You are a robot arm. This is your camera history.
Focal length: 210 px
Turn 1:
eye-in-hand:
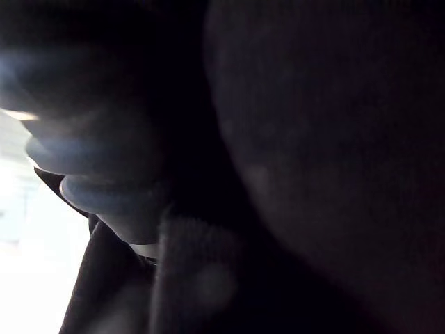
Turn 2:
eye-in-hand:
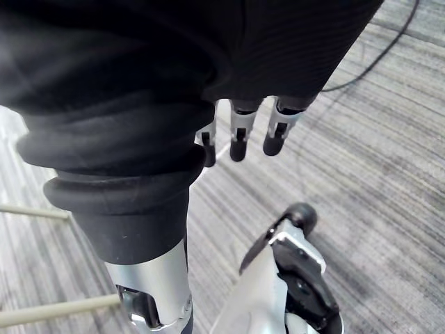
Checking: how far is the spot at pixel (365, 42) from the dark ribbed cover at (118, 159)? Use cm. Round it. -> Around 69 cm, point to point.
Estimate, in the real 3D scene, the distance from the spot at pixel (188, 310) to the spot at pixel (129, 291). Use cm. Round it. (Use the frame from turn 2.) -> Somewhere around 3 cm.
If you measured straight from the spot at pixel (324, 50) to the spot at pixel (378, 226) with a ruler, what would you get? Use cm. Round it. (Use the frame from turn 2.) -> Straight line: 50 cm.
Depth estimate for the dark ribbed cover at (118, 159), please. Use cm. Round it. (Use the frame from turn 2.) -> 5 cm or so.
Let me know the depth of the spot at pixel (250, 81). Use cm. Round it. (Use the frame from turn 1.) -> Looks like 4 cm.
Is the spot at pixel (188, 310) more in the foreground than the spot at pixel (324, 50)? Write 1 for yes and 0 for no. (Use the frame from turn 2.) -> 0
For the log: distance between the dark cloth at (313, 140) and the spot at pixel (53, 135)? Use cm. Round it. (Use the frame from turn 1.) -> Roughly 6 cm.
